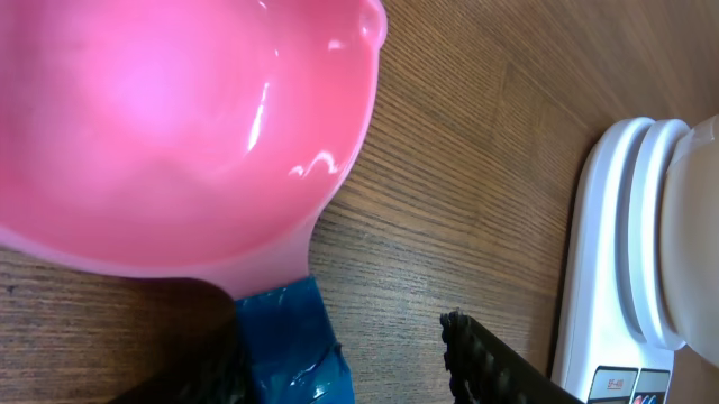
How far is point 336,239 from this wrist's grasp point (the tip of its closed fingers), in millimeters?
31

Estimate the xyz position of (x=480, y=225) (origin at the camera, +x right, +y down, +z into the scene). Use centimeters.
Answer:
(5.3, 1.0, 16.2)

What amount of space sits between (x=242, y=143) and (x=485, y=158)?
0.380ft

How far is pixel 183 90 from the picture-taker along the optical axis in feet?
0.26

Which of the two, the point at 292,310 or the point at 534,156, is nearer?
the point at 292,310

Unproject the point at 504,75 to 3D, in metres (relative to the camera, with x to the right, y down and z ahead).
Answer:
(0.069, -0.061, 0.174)

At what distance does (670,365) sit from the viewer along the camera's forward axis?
0.26 metres

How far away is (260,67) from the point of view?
0.09m

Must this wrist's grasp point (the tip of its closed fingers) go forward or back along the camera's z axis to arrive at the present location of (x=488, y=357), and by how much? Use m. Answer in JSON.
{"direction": "back", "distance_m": 0.022}

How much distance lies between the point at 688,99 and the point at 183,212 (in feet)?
1.66

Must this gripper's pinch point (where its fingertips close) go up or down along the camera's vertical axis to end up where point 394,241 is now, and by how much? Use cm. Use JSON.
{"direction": "up", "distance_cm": 2.0}

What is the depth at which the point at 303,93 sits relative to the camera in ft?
0.30

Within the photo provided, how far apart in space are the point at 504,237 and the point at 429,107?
75 millimetres

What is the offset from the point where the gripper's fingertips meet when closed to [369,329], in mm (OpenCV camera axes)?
(4, 9, 29)

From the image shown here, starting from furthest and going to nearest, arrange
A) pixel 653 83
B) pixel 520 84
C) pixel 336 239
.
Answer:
pixel 653 83, pixel 520 84, pixel 336 239

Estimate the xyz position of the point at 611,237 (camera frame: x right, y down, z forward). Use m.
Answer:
(0.134, 0.018, 0.193)

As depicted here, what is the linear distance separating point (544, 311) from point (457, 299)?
7.7 centimetres

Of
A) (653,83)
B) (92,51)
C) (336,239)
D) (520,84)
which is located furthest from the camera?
(653,83)

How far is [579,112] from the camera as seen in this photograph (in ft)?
0.73

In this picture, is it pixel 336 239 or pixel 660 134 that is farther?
pixel 660 134

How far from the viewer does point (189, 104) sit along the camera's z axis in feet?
0.27

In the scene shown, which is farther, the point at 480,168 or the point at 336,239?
the point at 480,168

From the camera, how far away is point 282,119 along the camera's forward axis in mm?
90

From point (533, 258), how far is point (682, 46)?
350mm

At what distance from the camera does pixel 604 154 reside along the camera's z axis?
0.21 m

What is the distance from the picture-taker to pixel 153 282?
3.35 inches

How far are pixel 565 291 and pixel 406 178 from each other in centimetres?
13.2
